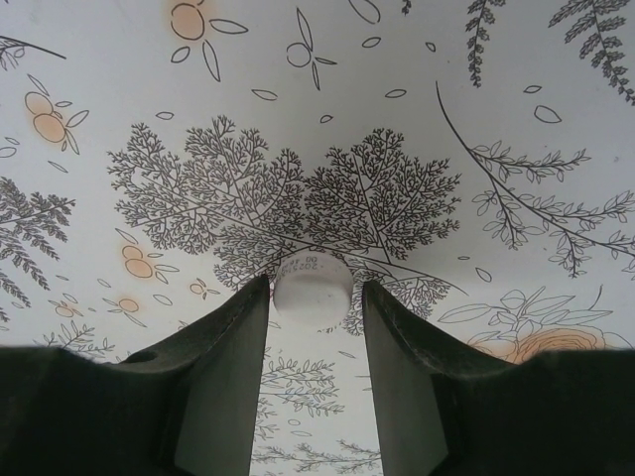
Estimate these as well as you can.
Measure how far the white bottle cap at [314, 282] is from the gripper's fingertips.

The gap is 1.5 centimeters.

